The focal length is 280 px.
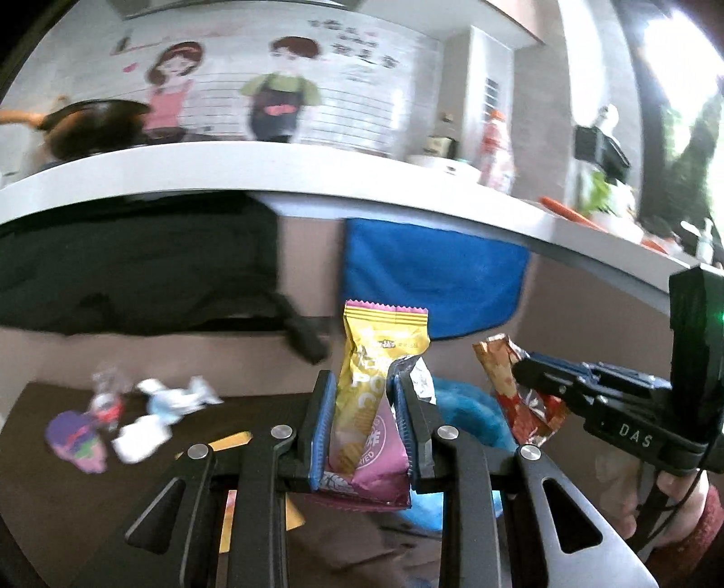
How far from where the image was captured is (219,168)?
234 millimetres

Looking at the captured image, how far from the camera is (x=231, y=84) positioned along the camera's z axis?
57.7 cm

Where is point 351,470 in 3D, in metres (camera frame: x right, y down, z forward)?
(-0.004, 0.065, 0.095)

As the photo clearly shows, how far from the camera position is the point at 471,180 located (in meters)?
0.50

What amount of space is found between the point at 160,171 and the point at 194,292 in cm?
14.9

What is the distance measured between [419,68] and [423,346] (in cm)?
106.9

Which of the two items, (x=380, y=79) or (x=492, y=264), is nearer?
(x=492, y=264)

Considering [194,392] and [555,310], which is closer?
[194,392]

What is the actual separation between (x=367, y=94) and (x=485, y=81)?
1.333 ft

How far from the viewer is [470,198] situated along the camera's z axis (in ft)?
1.13

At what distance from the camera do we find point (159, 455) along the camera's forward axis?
23.1 centimetres

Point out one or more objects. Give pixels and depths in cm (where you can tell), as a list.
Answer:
- black bag (135, 267): 24.6 cm
- clear wrapper (106, 398)
- red wrapper (506, 385): 15.6 cm
- purple box (75, 436)
- brown table (40, 484)
- white counter (316, 172): 27.1 cm

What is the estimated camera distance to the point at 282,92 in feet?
2.12

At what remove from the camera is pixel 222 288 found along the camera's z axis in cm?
30.0

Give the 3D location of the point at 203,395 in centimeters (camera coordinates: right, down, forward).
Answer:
(-19.8, 11.2, 29.3)

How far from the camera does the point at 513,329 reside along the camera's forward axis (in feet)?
1.74

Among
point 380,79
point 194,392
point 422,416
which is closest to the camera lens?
point 422,416

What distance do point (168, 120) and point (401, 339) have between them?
94.5cm
